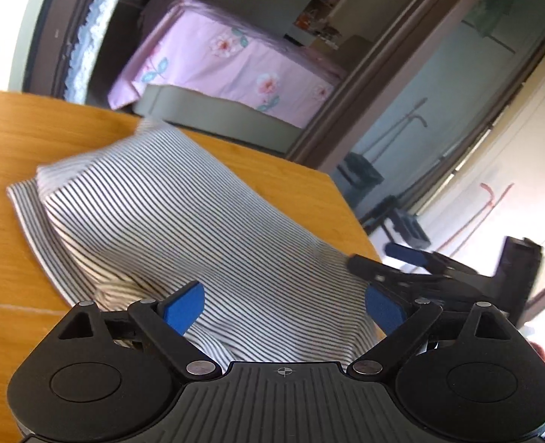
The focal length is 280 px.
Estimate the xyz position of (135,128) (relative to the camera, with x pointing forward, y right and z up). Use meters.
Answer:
(0.311, -0.173, 0.115)

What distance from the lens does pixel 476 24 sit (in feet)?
3.00

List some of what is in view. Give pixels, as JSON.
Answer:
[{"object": "grey-and-white striped garment", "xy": [192, 217]}, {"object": "wooden table", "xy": [37, 138]}]

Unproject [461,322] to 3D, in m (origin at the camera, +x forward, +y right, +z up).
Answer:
(0.076, 0.063, -0.035)

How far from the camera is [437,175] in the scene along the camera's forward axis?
1.34 meters

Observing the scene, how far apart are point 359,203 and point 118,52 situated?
1855 mm

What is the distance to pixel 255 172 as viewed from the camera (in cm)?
40.1

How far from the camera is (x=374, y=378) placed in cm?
5.6

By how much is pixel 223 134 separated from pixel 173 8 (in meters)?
0.70

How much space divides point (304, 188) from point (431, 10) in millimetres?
685

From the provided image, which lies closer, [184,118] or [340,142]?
[340,142]

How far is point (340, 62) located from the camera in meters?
2.65

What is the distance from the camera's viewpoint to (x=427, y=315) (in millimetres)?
80

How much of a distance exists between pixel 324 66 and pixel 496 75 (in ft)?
4.76

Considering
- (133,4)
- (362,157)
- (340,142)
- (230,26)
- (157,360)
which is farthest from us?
(133,4)

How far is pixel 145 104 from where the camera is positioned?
1.09 m

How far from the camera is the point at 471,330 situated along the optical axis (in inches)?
2.50

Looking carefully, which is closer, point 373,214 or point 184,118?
point 184,118
